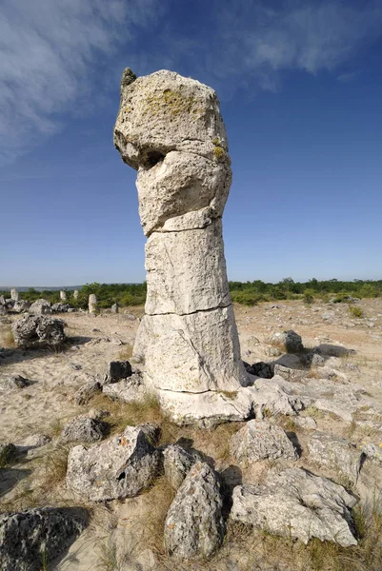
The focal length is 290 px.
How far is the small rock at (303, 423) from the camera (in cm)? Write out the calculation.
Edge pixels: (293, 422), (316, 423)
Real span ≈ 33.1 cm
Span in the image = √((316 − 293)² + (423 − 422)²) = 23 px
Depth = focal length × real span ÷ span in the image = 290 × 33.1 ÷ 23 = 417.3 cm
